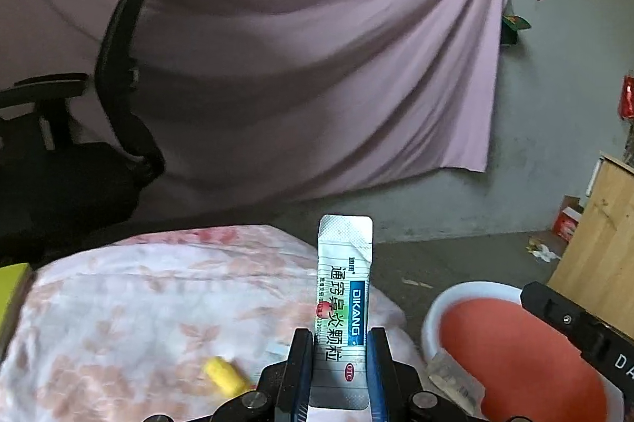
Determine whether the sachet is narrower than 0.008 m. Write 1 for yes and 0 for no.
0
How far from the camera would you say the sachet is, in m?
0.123 m
